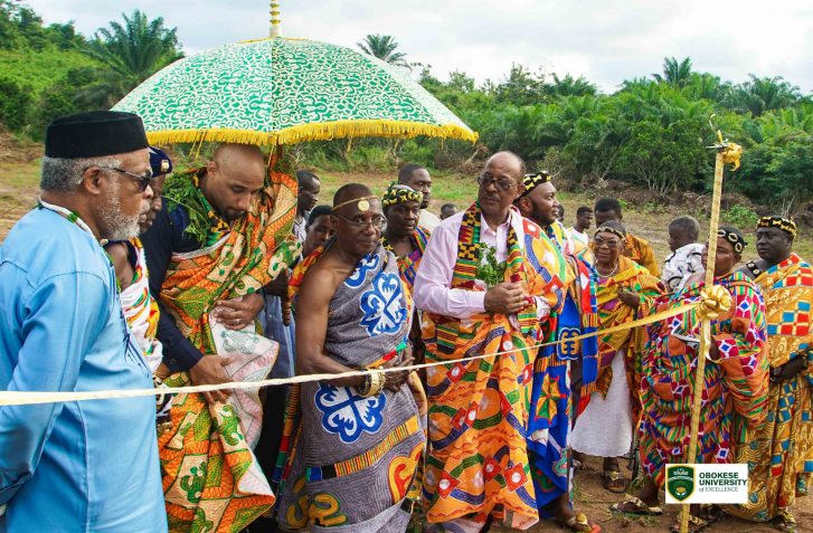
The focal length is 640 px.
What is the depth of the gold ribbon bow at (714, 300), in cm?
320.1
